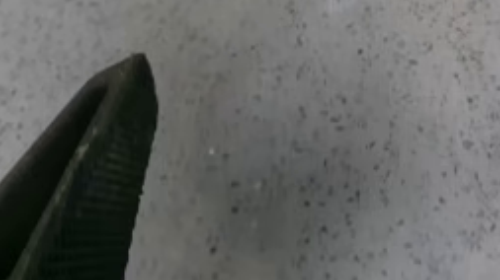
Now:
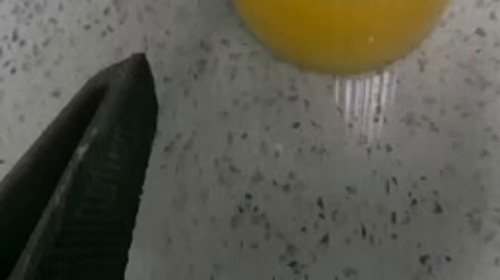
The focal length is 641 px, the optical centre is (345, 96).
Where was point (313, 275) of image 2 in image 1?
[301, 17]
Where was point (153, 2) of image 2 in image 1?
out of view
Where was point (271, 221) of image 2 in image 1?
out of view
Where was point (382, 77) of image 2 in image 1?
out of view
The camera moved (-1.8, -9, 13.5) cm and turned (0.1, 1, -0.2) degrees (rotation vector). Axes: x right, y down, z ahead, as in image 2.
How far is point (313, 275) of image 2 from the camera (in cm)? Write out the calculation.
In image 1: (301, 17)
Lens distortion: small
With the camera's turn undone = (301, 17) rotated by (-0.1, -1, 0.2) degrees = (290, 18)
Parallax in y = 18 - 275 = -257 px
Pixels from centre = 18 - 96 = -78 px
Depth = (focal length * move down - pixels from centre * move ahead) / parallax = (641 * (-9) - (-78) * 13.5) / (-257) = (-5769 - (-1053)) / (-257) = -4716 / (-257) = 18.4 cm
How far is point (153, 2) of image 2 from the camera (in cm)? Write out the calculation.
In image 1: out of view, so can't triangulate
Depth by eye ≈ 20.7 cm
